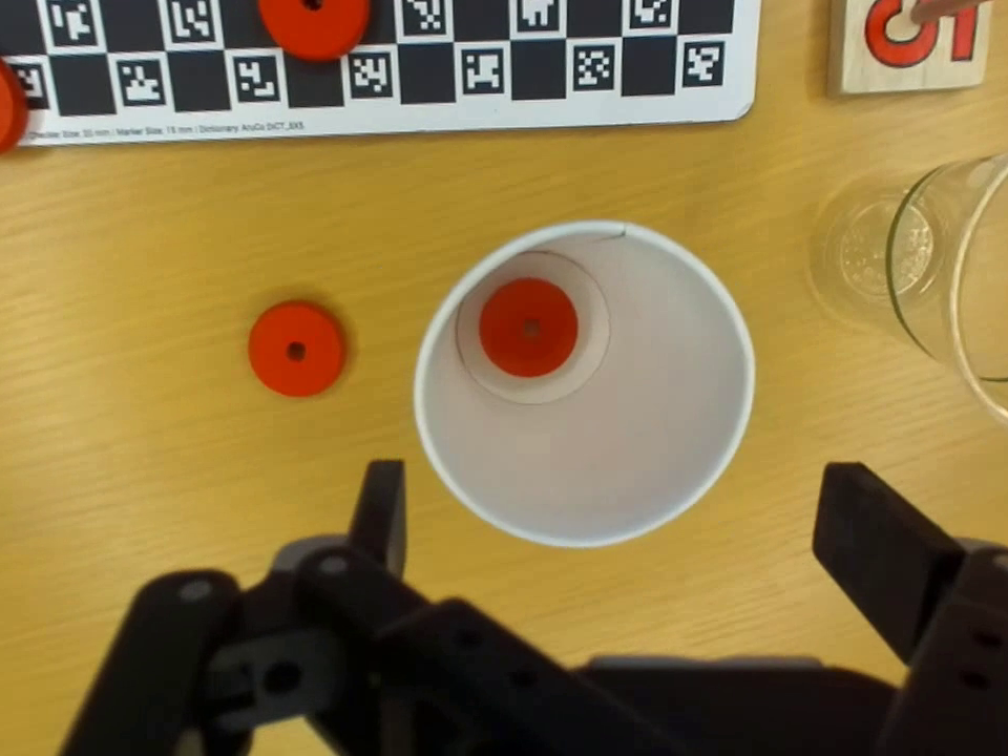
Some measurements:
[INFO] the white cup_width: 3.4 in
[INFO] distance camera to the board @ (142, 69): 10.6 in
